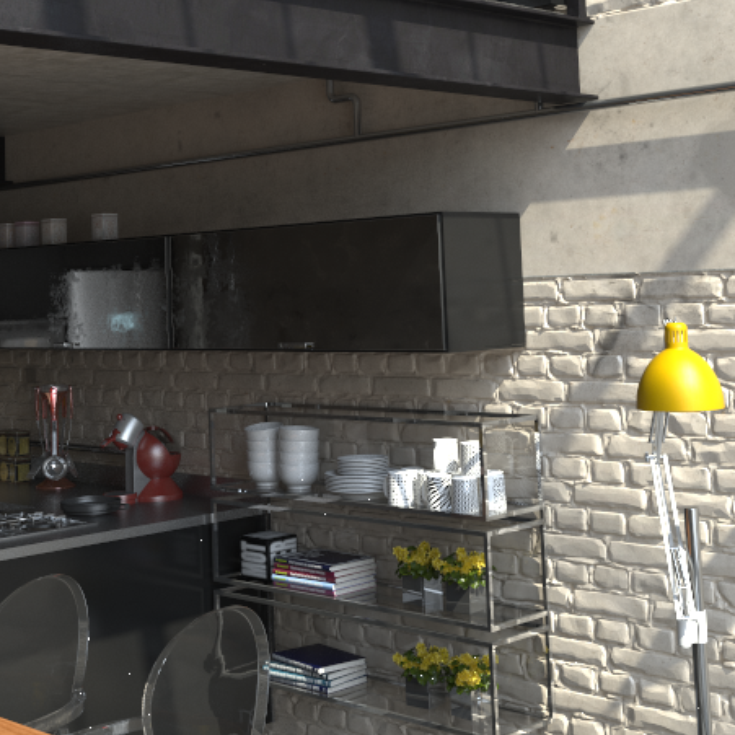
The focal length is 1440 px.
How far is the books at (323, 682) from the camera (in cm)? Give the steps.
Edges: (269, 678), (363, 685)
True size ≈ 32.0 cm
Size in the image = √((363 − 269)² + (685 − 678)²) = 94 px
Depth = focal length × true size ÷ size in the image = 1440 × 32.0 ÷ 94 = 490.2 cm
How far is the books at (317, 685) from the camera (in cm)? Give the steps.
Edges: (269, 681), (363, 686)
True size ≈ 32.2 cm
Size in the image = √((363 − 269)² + (686 − 681)²) = 94 px
Depth = focal length × true size ÷ size in the image = 1440 × 32.2 ÷ 94 = 493.3 cm
